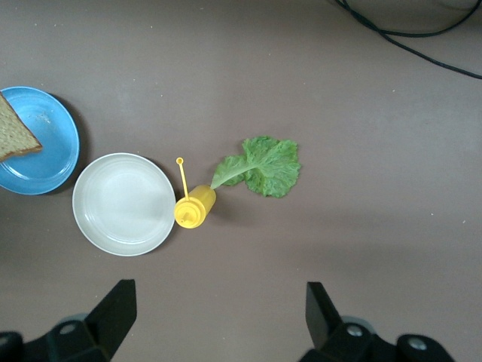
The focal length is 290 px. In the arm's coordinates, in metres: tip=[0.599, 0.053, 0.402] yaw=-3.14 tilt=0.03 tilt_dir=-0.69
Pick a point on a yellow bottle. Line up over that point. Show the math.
Yellow bottle: pixel (193, 207)
Spot straight below the gripper: (240, 193)
Offset right in the picture ≈ -0.065 m
Offset up in the picture ≈ 0.000 m
Picture right, in the arm's axes = (cos(yaw), sin(yaw)) = (cos(-3.14), sin(-3.14)) = (-1.000, -0.002)
Picture up, in the arm's axes = (-sin(yaw), cos(yaw)) = (0.002, -1.000)
Move = offset right × picture right + offset up × picture up = -0.065 × (-1.000, -0.002) + 0.000 × (0.002, -1.000) = (0.065, 0.000) m
Goal = tip + move = (0.599, 0.053) + (0.065, 0.000) = (0.664, 0.053) m
Distance to move = √(0.065² + 0.000²) = 0.065 m
Lined up already (within 0.02 m)? 0.065 ≥ 0.02, so no
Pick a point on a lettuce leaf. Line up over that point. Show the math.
Lettuce leaf: pixel (268, 166)
Spot straight below the gripper: (240, 193)
Offset right in the picture ≈ 0.053 m
Offset up in the picture ≈ 0.053 m
Picture right, in the arm's axes = (cos(yaw), sin(yaw)) = (cos(-3.14), sin(-3.14)) = (-1.000, -0.002)
Picture up, in the arm's axes = (-sin(yaw), cos(yaw)) = (0.002, -1.000)
Move = offset right × picture right + offset up × picture up = 0.053 × (-1.000, -0.002) + 0.053 × (0.002, -1.000) = (-0.053, -0.053) m
Goal = tip + move = (0.599, 0.053) + (-0.053, -0.053) = (0.546, 0.000) m
Distance to move = √((-0.053)² + (-0.053)²) = 0.075 m
Lined up already (within 0.02 m)? 0.075 ≥ 0.02, so no
